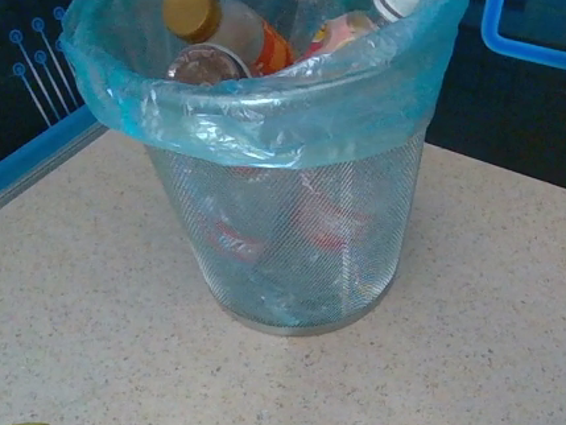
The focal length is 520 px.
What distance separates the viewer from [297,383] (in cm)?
46.3

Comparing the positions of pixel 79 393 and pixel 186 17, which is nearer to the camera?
pixel 186 17

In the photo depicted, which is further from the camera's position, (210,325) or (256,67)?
(210,325)

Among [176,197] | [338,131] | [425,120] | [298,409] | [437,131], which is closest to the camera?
[338,131]

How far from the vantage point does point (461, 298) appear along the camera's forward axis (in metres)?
0.509

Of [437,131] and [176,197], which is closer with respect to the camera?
[176,197]

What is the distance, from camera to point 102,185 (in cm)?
69.3

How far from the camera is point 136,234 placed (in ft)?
2.041

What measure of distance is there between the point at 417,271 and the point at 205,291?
0.227 meters

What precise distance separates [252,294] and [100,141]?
0.417 metres

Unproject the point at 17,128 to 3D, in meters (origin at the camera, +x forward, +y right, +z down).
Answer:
(0.778, -0.387, -0.121)

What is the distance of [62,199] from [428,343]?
488 millimetres

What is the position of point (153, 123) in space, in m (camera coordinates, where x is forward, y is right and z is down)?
(0.306, -0.074, -0.051)

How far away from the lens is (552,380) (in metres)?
0.438

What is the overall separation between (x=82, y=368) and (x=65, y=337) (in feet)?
0.154

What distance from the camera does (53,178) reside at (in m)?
0.713

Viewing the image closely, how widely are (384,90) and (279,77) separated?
0.061 metres

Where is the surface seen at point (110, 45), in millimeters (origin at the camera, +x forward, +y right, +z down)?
(378, -121, -117)

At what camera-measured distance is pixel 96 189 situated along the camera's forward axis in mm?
688

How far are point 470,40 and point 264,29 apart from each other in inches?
12.01

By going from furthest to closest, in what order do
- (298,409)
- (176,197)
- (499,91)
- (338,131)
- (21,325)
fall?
1. (499,91)
2. (21,325)
3. (298,409)
4. (176,197)
5. (338,131)

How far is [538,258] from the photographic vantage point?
21.08 inches

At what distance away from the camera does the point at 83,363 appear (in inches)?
19.76
